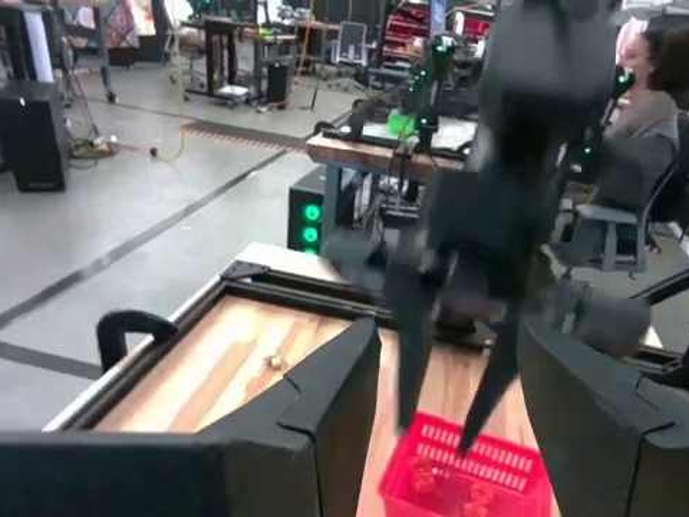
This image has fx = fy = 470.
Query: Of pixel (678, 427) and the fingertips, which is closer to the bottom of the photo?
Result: Pixel (678, 427).
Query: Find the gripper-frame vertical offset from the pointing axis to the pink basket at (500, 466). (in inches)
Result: Down: 12.2 in.
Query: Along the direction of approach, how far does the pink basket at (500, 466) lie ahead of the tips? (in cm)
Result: 28.8 cm.
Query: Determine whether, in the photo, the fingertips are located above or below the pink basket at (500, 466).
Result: Above.
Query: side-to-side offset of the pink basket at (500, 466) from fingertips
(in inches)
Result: Right: 3.2 in.
